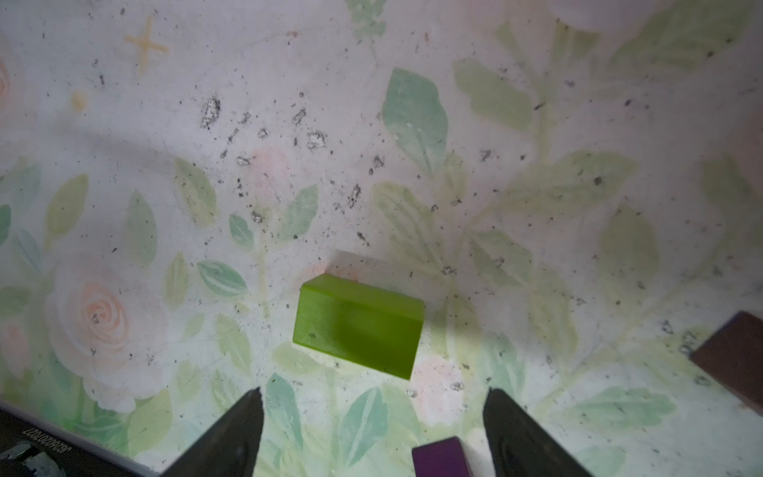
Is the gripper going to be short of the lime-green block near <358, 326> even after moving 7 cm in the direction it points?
no
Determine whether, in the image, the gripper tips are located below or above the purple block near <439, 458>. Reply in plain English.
The gripper tips appear above the purple block near <439, 458> in the image.
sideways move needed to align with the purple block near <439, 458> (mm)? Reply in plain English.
In the left-right direction, the purple block near <439, 458> is displaced from the claw by 38 mm right.
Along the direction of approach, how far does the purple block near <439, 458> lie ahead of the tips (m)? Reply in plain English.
Depth-wise, along the approach, the purple block near <439, 458> lies in front of the fingers by 0.023 m.
